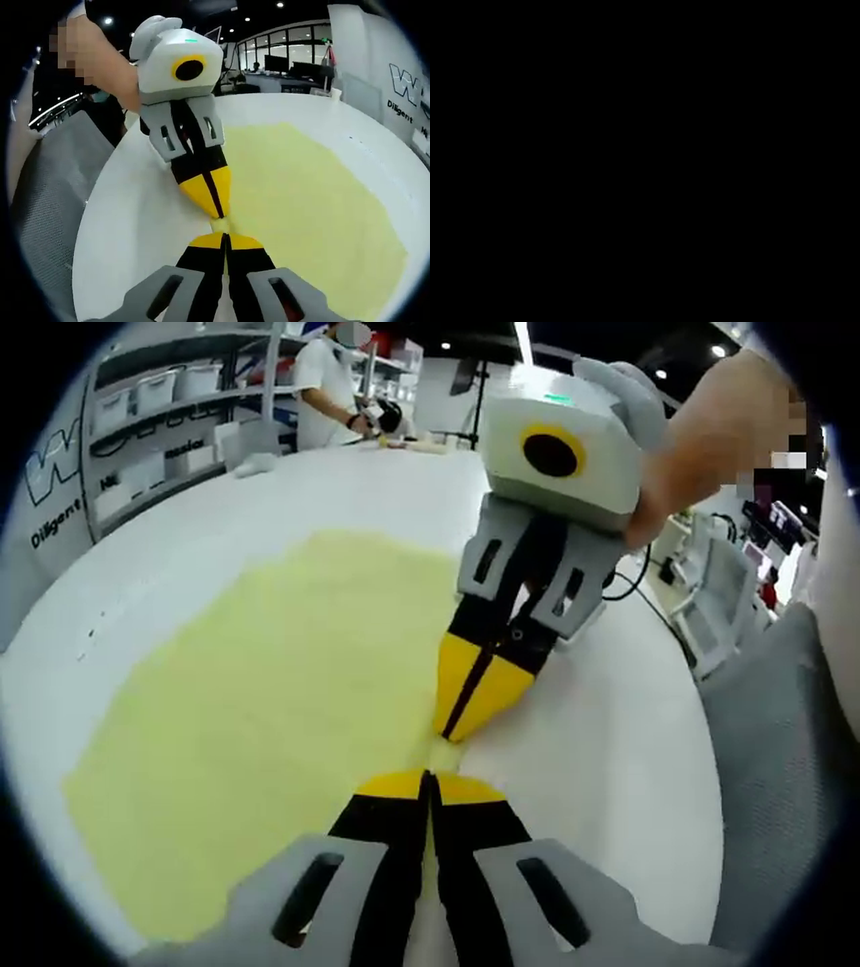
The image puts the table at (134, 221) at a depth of 135 millimeters.
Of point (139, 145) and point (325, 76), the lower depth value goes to point (139, 145).
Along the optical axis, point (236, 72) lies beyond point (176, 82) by 3854 millimeters.
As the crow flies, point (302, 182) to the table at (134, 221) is 205 millimeters.
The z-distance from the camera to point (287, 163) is 183 millimeters.
